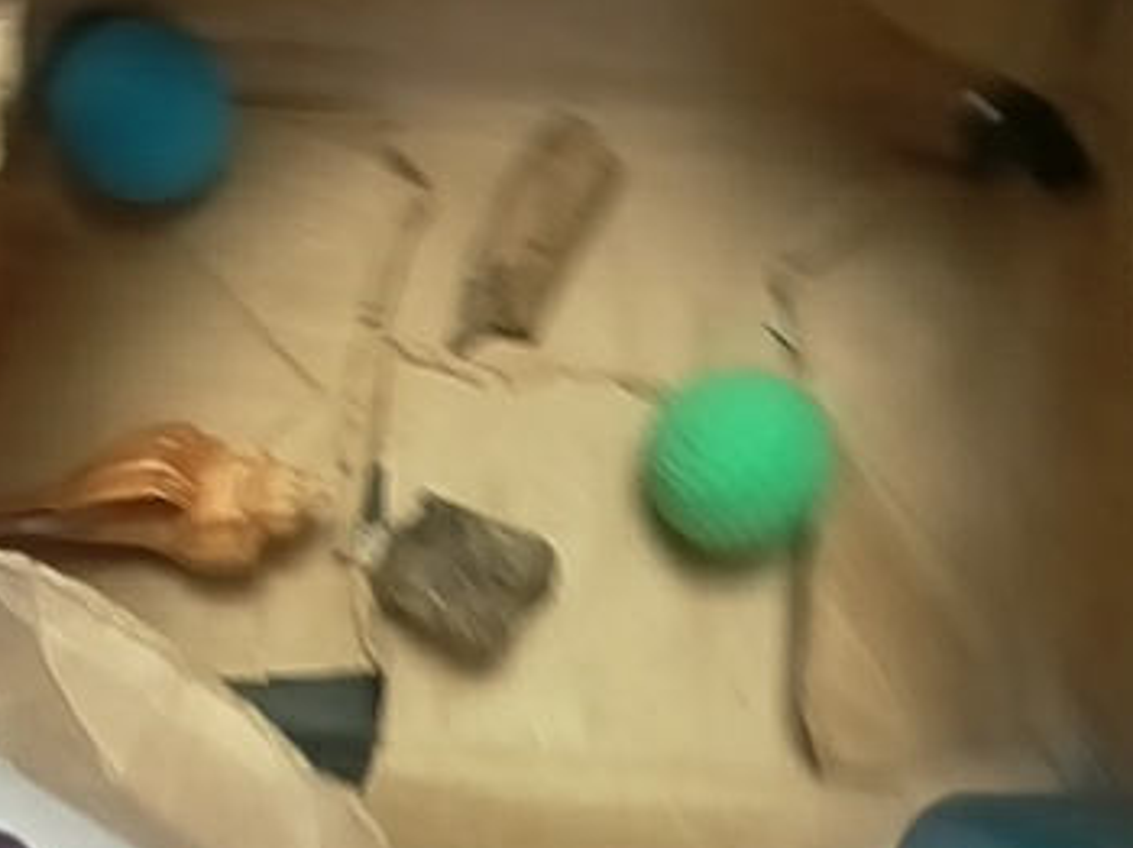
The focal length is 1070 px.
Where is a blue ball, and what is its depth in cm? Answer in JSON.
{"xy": [137, 111], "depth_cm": 23.2}
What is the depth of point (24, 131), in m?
0.247
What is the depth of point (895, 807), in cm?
22.8
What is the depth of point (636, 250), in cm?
26.4
